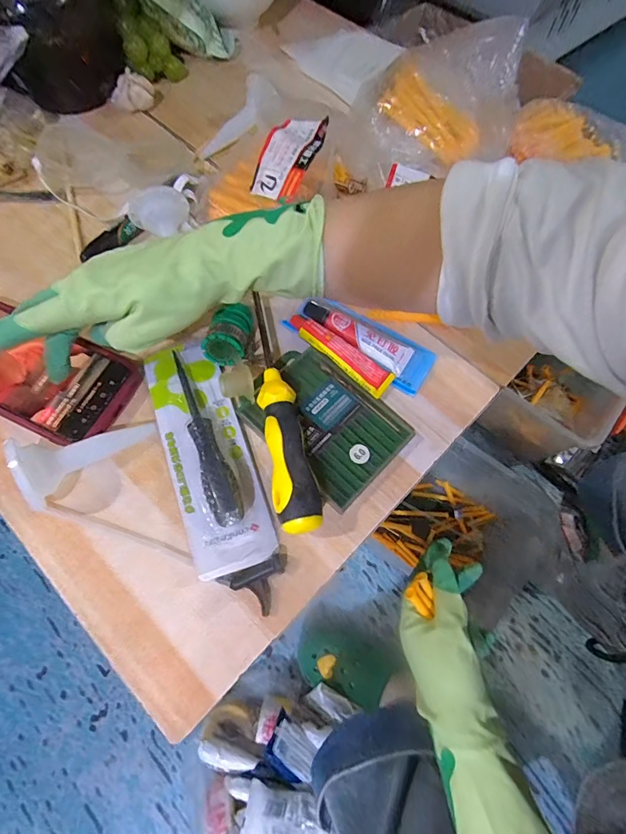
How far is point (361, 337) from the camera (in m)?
0.336
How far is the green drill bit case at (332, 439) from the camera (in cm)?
32.0
